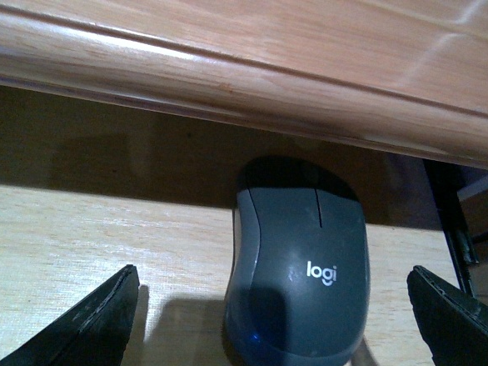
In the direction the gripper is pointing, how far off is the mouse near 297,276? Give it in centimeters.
I'd say 1.1 cm.
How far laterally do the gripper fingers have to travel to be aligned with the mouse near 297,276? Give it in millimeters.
Something like 11 mm to the right.
